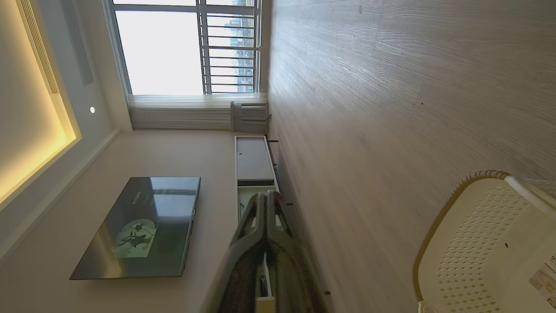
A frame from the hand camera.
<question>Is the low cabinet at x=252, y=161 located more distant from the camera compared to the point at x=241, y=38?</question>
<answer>no</answer>
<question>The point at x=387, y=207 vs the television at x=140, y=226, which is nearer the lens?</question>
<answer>It's the point at x=387, y=207.</answer>
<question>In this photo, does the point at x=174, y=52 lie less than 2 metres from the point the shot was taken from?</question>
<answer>no</answer>
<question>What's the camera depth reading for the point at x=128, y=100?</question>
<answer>3.90 metres.</answer>
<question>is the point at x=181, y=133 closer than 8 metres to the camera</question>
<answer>yes</answer>
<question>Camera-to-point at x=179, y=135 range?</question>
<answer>Around 3.74 metres.</answer>
